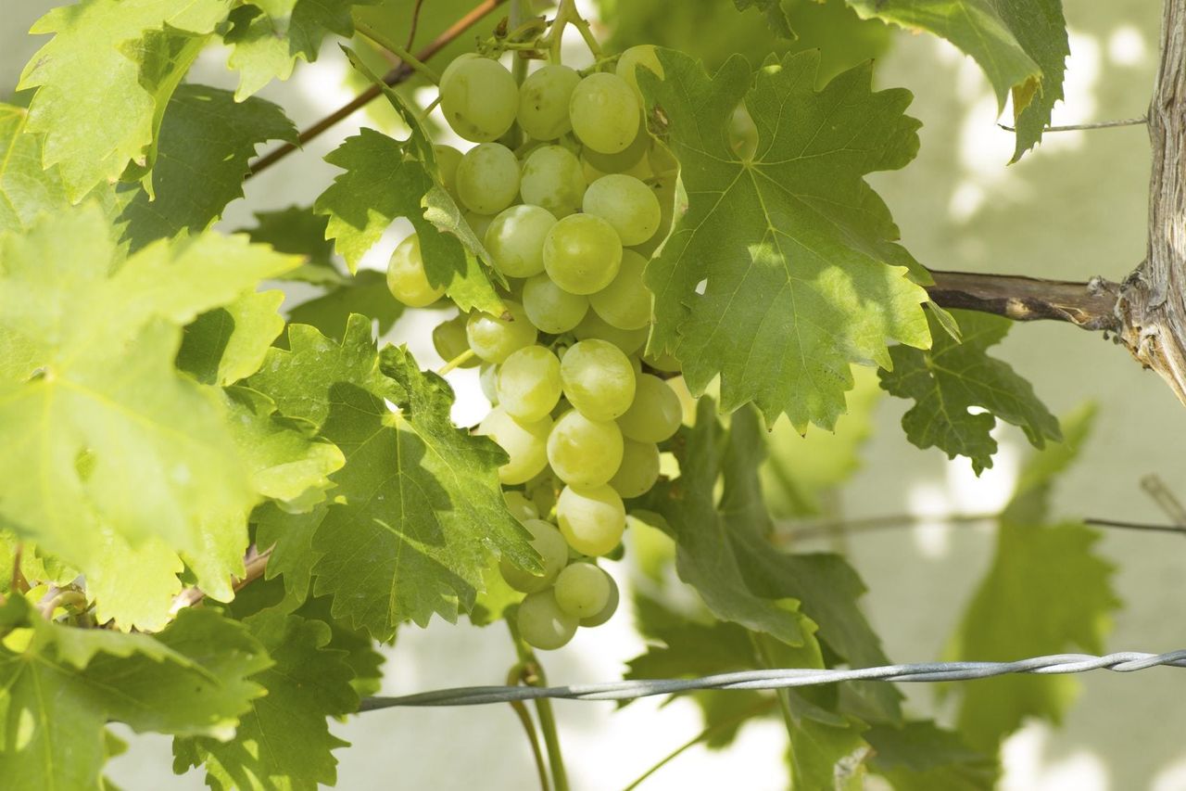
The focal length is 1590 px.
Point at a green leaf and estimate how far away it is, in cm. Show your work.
Location: (782, 236)
Opposite edges: (771, 64), (796, 427)
Apparent span = sqrt((796 - 771)^2 + (427 - 64)^2) = 364 px
Actual span: about 9.5 cm
Depth = focal length * actual span / apparent span = 1590 * 9.5 / 364 = 41.5 cm
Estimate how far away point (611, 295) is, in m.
0.428
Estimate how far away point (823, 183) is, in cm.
42.5
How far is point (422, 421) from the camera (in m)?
0.422
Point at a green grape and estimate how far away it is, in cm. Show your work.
Location: (479, 98)
Opposite edges: (465, 59), (494, 139)
Apparent span = sqrt((494 - 465)^2 + (139 - 59)^2) = 85 px
Actual span: about 2.3 cm
Depth = focal length * actual span / apparent span = 1590 * 2.3 / 85 = 43.0 cm
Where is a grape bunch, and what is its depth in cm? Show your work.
Location: (559, 312)
Opposite edges: (545, 66), (573, 631)
Apparent span = sqrt((573 - 545)^2 + (631 - 66)^2) = 566 px
Actual span: about 15.4 cm
Depth = focal length * actual span / apparent span = 1590 * 15.4 / 566 = 43.3 cm
